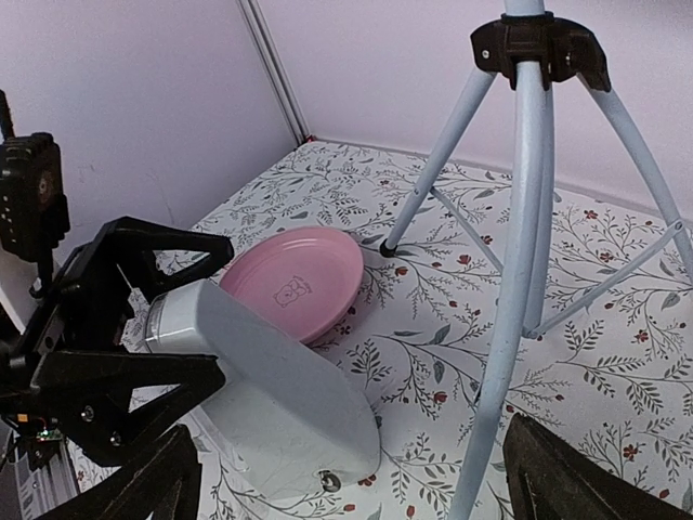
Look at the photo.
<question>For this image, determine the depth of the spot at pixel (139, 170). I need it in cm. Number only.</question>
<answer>62.9</answer>
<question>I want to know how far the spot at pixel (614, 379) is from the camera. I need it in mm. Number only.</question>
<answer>249</answer>
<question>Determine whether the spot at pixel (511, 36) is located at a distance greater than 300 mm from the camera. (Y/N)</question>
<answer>N</answer>
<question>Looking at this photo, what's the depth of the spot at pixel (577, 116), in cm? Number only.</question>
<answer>39.1</answer>
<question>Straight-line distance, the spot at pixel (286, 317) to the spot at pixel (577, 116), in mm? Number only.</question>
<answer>448</answer>
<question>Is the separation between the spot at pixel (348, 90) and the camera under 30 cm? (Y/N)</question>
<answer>N</answer>
